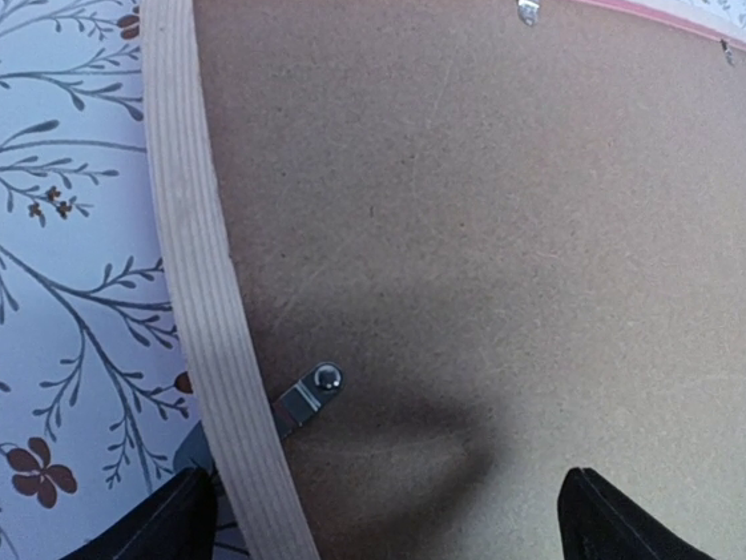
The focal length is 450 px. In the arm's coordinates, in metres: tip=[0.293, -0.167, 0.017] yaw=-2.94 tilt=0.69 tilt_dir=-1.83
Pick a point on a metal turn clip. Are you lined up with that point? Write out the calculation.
Metal turn clip: pixel (307, 395)
Where the gripper would land if it went straight down: (368, 482)
Gap right in the image: about -0.015 m
Gap up in the image: about 0.022 m
Image right, in the arm's axes = (cos(yaw), sin(yaw)) = (cos(-2.94), sin(-2.94)) = (-0.980, -0.200)
Image up, in the arm's axes = (-sin(yaw), cos(yaw)) = (0.200, -0.980)
Move = gap right * image right + gap up * image up = -0.015 * (-0.980, -0.200) + 0.022 * (0.200, -0.980) = (0.019, -0.019) m
Target = tip + move = (0.293, -0.167) + (0.019, -0.019) = (0.312, -0.186) m
Distance to move = sqrt(0.019^2 + (-0.019)^2) = 0.027 m
Lined up (within 0.02 m)? 0.027 >= 0.02, so no
